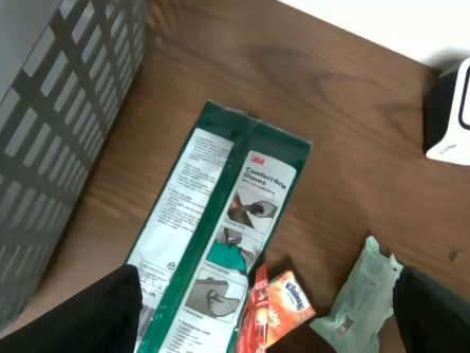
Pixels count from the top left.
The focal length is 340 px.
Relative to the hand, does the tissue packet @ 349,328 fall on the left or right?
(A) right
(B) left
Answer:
(A)
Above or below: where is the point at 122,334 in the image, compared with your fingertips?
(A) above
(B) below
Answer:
(B)
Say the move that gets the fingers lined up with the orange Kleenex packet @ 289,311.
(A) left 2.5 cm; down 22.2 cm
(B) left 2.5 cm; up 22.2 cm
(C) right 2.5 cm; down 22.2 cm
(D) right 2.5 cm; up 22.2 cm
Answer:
(C)
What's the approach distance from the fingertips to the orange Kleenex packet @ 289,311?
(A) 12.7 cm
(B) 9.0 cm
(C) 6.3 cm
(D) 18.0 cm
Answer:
(D)
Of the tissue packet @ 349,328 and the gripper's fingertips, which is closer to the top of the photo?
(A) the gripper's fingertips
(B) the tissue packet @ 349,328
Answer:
(A)
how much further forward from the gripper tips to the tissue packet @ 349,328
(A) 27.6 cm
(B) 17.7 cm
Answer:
(B)
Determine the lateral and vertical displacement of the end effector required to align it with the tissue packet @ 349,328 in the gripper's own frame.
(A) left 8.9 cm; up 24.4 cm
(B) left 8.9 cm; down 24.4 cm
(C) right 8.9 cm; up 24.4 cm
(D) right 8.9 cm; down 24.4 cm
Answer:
(D)
